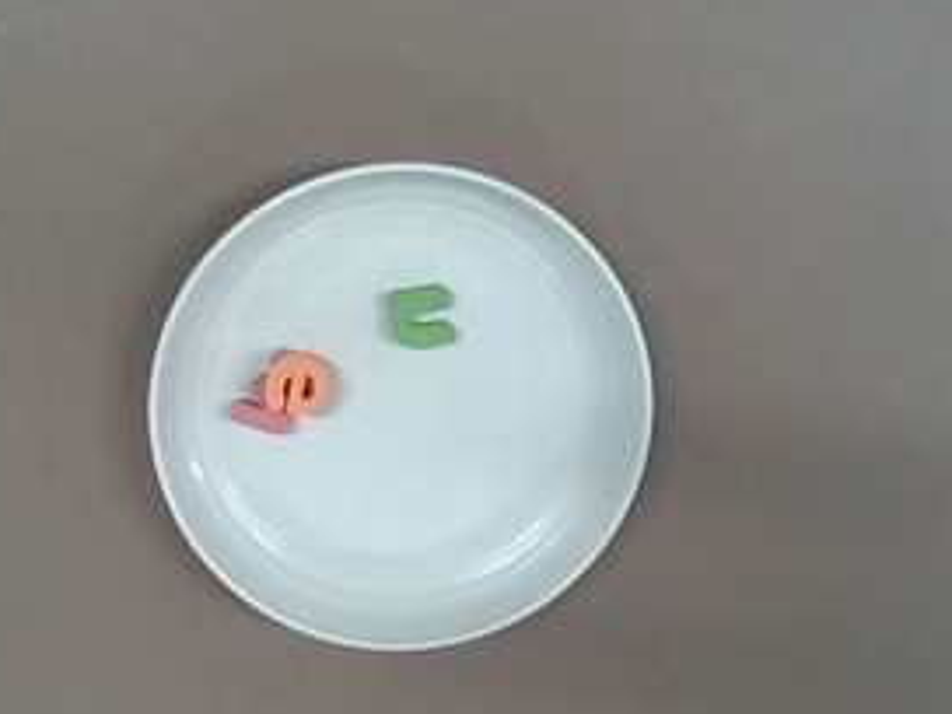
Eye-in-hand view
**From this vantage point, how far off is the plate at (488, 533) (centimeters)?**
57

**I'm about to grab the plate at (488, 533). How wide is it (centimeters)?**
20

